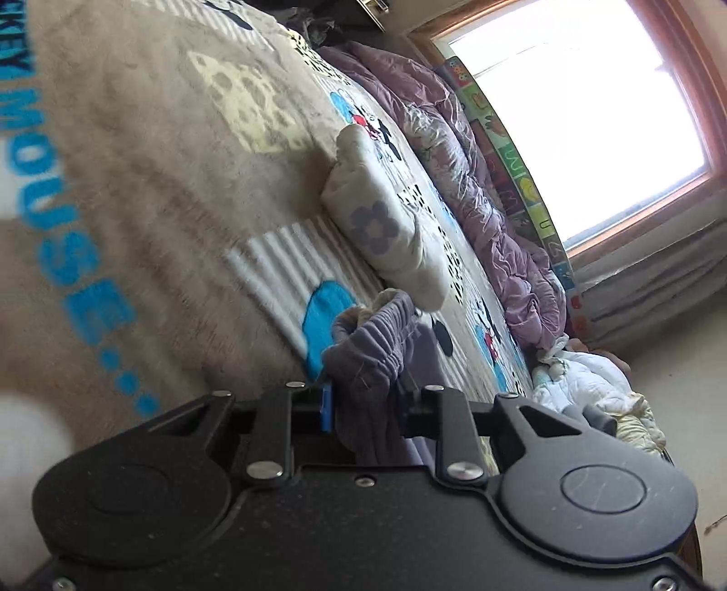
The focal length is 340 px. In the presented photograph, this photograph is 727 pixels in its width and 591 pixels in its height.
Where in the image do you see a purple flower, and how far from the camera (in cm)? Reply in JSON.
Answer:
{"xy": [386, 218], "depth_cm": 33.6}

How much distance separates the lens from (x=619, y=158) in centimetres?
139.9

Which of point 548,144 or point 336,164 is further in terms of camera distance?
point 548,144

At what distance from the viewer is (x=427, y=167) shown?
1233 mm

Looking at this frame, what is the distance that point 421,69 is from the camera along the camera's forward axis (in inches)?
49.36

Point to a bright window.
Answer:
(591, 114)

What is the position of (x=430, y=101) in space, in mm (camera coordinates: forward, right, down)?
(1265, 281, -819)

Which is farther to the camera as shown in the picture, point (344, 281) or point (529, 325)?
point (529, 325)

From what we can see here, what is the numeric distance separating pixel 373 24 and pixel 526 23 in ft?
2.69

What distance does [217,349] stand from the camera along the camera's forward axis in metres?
0.16

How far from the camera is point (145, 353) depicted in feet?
0.41

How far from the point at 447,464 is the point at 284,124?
0.38 metres

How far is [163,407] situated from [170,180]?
131mm

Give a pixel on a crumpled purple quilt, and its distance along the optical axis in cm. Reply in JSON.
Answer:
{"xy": [477, 182], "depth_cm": 141.9}

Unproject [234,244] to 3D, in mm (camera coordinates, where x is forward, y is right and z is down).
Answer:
(203, -83, -31)

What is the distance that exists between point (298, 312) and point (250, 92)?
0.26m

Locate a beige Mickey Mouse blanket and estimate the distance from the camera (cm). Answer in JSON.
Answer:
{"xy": [159, 182], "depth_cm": 16.4}

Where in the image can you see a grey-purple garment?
(377, 346)

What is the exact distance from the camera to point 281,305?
0.22m

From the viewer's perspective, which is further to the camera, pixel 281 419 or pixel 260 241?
pixel 260 241

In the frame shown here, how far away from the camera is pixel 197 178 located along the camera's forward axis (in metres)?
0.19

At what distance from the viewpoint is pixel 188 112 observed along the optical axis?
0.21 metres
